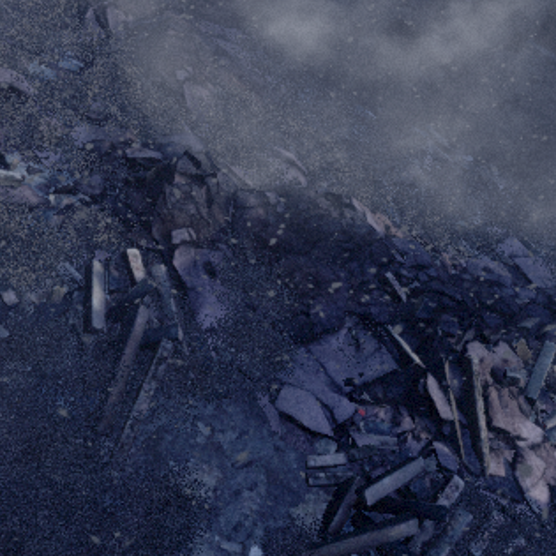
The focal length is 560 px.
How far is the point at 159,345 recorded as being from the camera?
6628mm

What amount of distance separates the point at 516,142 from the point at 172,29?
27.7 feet

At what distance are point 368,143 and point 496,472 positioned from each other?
7057 millimetres

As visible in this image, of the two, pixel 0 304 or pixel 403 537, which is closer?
pixel 403 537

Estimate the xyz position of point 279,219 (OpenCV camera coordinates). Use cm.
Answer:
(2, -89, 925)

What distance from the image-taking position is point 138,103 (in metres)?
10.1

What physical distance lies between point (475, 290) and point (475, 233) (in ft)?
6.26

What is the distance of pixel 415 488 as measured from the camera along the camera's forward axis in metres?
6.89

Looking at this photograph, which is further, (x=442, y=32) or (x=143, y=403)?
(x=442, y=32)

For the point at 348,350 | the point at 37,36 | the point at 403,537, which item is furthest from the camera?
the point at 37,36

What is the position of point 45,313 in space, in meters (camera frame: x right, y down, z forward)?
(-2.80, 0.45, 6.67)

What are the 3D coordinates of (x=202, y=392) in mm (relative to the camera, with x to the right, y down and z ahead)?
(-961, 1468, 6964)

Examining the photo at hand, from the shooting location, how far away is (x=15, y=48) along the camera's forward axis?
10.0 m

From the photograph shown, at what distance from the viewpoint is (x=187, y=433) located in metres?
6.51

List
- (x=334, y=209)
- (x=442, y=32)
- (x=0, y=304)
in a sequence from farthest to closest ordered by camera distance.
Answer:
(x=442, y=32), (x=334, y=209), (x=0, y=304)

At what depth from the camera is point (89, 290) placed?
699 cm

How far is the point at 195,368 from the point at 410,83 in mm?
8455

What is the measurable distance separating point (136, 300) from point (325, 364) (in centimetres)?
273

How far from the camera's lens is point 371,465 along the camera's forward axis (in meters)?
7.10

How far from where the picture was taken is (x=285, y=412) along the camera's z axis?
7.09m

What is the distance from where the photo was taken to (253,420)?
6.99 metres

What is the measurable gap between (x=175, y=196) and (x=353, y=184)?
4.08 meters

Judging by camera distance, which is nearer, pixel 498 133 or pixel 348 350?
pixel 348 350
